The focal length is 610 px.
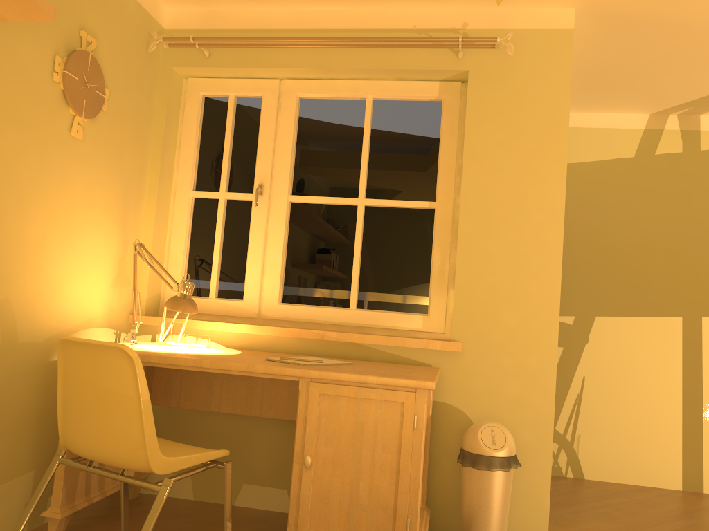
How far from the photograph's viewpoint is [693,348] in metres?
3.88

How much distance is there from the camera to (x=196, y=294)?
3.14m

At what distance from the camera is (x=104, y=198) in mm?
2704

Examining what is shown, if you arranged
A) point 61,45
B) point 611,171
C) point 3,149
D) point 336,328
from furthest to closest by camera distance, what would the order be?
1. point 611,171
2. point 336,328
3. point 61,45
4. point 3,149

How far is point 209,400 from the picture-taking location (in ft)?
9.30

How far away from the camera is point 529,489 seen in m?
2.64

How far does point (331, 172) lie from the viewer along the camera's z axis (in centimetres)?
308

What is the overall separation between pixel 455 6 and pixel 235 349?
191cm

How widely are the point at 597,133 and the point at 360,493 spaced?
3.07m

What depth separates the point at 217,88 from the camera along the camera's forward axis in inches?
126

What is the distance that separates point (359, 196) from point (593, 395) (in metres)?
2.13

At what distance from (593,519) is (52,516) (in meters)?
2.47

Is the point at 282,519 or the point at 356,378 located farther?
the point at 282,519

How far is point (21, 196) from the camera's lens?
7.21 feet

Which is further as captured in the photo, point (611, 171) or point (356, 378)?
point (611, 171)

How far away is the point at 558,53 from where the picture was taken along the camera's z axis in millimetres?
2800

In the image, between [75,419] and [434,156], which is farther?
[434,156]

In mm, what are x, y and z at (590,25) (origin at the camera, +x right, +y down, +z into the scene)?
(1137, -1157, 2962)

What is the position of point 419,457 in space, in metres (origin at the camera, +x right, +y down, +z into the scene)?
(0.22, 0.65, 2.07)

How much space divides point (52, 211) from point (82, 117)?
1.36 ft

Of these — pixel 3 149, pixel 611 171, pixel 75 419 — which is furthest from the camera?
pixel 611 171

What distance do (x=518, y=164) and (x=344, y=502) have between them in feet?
5.37

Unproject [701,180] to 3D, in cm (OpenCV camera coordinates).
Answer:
(224, -55, 397)
